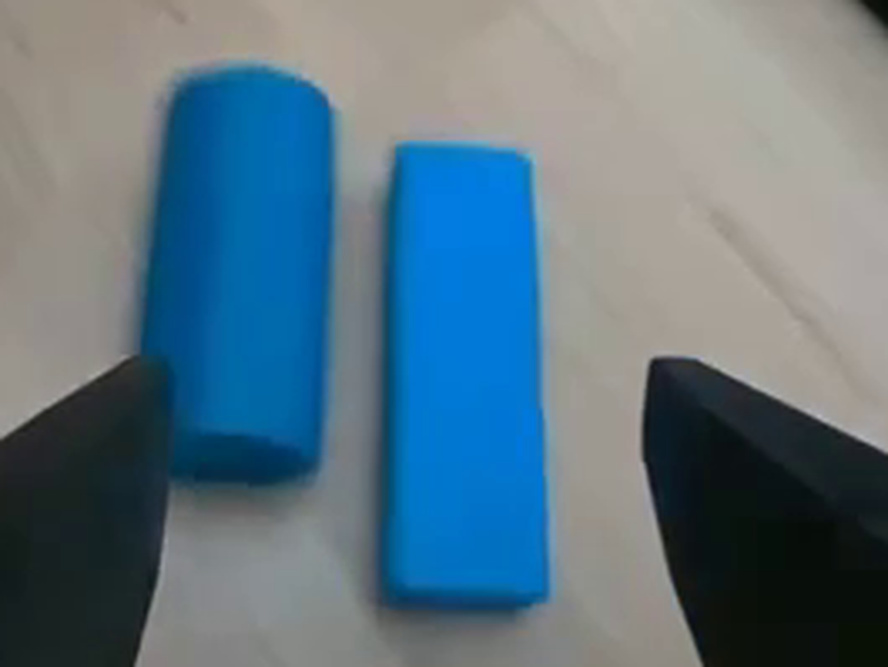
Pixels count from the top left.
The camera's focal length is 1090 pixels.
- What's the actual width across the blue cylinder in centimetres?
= 2.9
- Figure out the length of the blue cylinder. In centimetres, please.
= 6.6
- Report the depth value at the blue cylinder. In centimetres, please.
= 15.9
